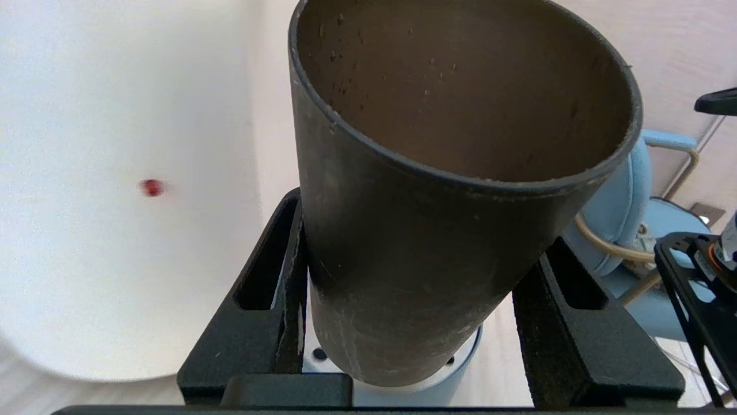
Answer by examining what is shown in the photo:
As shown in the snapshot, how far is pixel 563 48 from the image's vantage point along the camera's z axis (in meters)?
0.113

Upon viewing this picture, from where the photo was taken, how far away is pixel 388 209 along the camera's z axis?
0.081 m

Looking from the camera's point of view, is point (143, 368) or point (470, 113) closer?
point (470, 113)

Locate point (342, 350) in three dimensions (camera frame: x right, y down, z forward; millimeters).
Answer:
(-11, 59, 158)

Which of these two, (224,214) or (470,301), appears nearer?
(470,301)

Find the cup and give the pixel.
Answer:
[414,242]

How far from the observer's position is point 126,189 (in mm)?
136

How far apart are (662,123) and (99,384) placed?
1.372m

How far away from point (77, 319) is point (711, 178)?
59.73 inches

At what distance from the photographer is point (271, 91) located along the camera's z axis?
0.531 feet

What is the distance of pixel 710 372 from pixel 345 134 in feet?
1.514

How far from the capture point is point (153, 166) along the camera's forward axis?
13.6 centimetres

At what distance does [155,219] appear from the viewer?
147mm

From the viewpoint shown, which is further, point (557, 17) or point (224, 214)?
point (224, 214)

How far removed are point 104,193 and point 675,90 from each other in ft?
4.361

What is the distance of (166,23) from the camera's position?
0.384ft

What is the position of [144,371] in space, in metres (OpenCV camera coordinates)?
(-0.121, 0.086, 0.199)

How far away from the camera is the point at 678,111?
3.443ft
